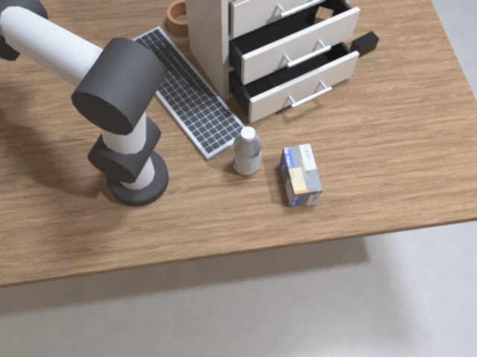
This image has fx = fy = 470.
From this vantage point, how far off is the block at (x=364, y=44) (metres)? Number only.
1.26
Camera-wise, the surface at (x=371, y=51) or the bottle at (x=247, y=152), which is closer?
bottle at (x=247, y=152)
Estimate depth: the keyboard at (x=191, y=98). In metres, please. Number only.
1.20
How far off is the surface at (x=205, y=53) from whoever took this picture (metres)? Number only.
1.18
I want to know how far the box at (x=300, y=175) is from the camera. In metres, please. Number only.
1.04
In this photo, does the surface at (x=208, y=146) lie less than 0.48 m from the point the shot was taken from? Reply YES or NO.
NO
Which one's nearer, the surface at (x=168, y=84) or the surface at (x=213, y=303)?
surface at (x=168, y=84)
